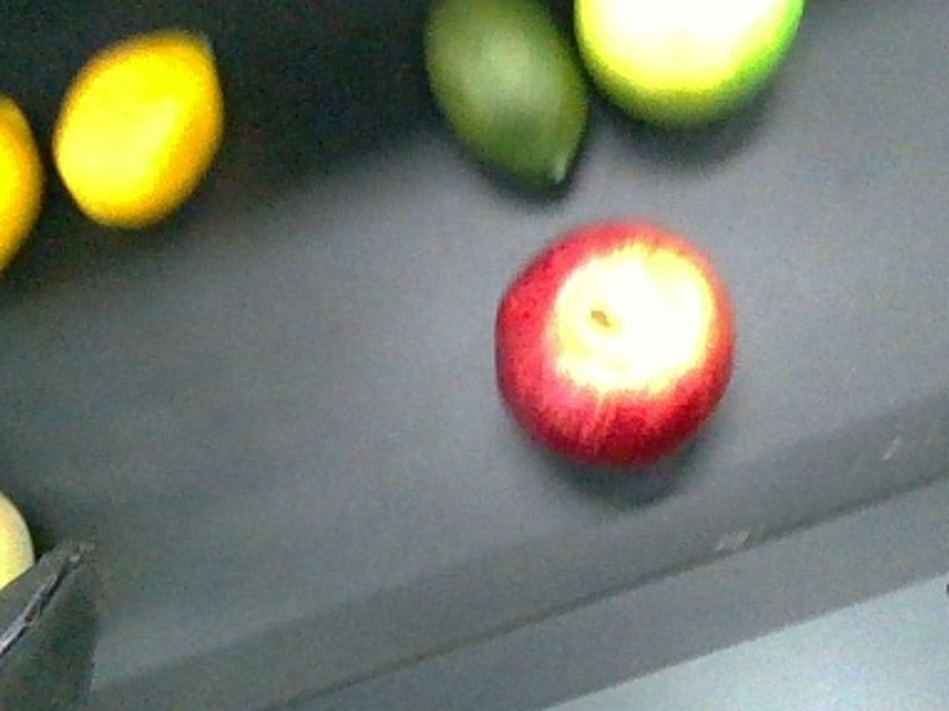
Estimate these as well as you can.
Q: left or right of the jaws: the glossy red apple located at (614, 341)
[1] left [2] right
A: 2
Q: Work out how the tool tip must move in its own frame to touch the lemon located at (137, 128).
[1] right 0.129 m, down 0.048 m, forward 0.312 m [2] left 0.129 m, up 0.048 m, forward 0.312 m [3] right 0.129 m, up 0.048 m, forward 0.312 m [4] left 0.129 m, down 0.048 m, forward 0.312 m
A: 4
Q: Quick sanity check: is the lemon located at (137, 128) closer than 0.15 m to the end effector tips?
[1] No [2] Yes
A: 1
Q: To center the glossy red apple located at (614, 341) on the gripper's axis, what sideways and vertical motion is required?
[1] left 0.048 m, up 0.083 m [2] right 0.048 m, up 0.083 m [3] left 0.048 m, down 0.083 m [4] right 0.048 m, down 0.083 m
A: 4
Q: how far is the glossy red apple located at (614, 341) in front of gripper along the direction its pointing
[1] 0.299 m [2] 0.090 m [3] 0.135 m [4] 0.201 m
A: 4
